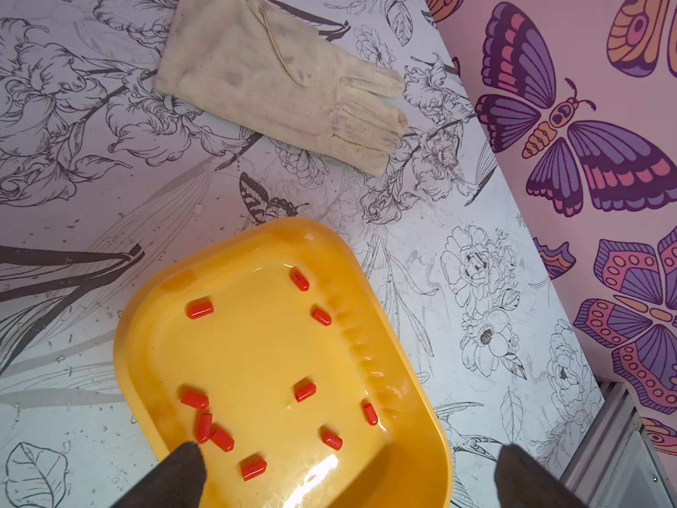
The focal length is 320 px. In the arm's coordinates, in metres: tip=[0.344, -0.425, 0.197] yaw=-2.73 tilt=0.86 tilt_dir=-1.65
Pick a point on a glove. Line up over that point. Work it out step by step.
Glove: pixel (247, 62)
Going straight down, the gripper lands at: (239, 408)
Gap right in the picture ≈ -0.018 m (measured in the arm's xy plane; from this camera angle, the point appears right of the landing spot)
Gap up in the picture ≈ 0.293 m
Picture right, in the arm's axes = (cos(yaw), sin(yaw)) = (cos(-2.73), sin(-2.73)) = (-0.916, -0.400)
Picture up, in the arm's axes = (-sin(yaw), cos(yaw)) = (0.400, -0.916)
Move = gap right × picture right + gap up × picture up = -0.018 × (-0.916, -0.400) + 0.293 × (0.400, -0.916) = (0.134, -0.261) m
Target = tip + move = (0.344, -0.425) + (0.134, -0.261) = (0.478, -0.686) m
Distance to move = √(0.134² + (-0.261)²) = 0.293 m
Lined up to begin with (within 0.02 m)? 0.293 ≥ 0.02, so no
